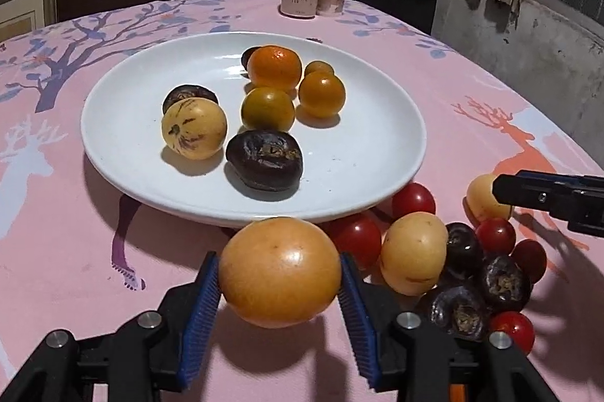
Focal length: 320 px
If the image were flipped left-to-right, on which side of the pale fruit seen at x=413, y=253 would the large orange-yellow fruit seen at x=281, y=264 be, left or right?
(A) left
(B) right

B

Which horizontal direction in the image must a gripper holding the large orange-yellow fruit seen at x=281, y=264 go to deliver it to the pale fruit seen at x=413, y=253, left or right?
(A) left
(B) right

B

